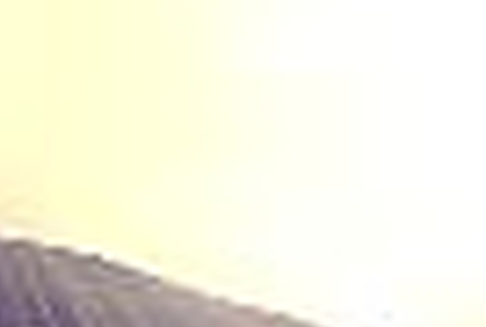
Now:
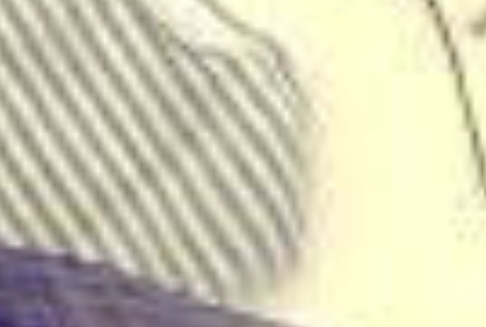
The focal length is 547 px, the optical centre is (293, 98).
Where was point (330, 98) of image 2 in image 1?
out of view
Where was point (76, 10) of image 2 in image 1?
out of view
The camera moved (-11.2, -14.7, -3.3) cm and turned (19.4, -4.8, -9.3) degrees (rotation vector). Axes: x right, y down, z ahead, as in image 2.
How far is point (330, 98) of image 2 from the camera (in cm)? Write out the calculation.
Same point in image 1: out of view, so can't triangulate
Depth: about 26.8 cm
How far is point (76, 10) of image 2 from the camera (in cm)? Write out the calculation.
Same point in image 1: out of view, so can't triangulate
Depth: about 22.5 cm
